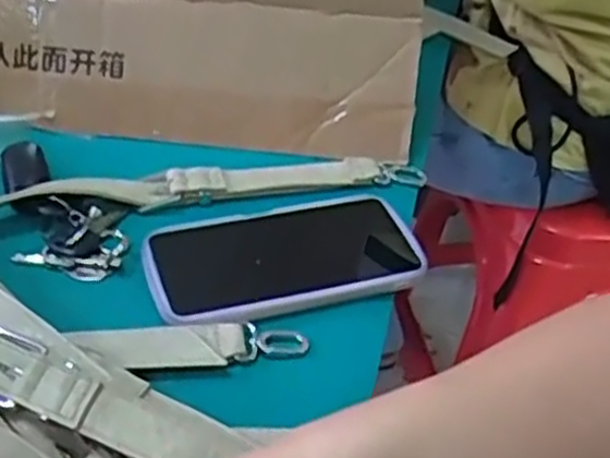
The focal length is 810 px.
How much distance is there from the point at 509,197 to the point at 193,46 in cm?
51.1

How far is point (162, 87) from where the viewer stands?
2.015ft

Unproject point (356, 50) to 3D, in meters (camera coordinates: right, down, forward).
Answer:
(0.039, -0.135, 0.618)

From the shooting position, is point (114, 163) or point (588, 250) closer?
point (114, 163)

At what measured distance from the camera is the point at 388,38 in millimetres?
610

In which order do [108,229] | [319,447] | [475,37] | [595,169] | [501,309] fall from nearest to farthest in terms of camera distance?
[319,447] → [108,229] → [475,37] → [595,169] → [501,309]

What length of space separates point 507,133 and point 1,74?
0.586m

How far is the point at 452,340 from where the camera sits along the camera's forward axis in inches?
58.76

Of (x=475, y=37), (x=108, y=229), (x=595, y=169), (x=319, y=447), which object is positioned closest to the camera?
(x=319, y=447)

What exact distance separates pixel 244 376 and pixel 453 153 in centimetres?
57.2

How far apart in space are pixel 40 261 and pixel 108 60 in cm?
18.2

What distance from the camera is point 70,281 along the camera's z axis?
19.50 inches

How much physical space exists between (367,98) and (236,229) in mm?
163

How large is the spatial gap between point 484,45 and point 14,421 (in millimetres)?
616

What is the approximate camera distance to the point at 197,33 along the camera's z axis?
60.2 centimetres

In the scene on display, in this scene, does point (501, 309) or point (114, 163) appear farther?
point (501, 309)

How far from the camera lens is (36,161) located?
0.570 meters

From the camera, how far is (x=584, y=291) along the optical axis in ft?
3.371

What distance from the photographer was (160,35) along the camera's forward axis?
0.600m

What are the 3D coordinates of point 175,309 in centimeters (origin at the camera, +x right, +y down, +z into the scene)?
(-7.5, 4.6, 46.8)

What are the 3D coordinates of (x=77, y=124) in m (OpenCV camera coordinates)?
(-0.175, -0.080, 0.623)

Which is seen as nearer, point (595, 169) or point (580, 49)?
point (580, 49)

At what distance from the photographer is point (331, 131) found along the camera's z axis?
2.053 ft
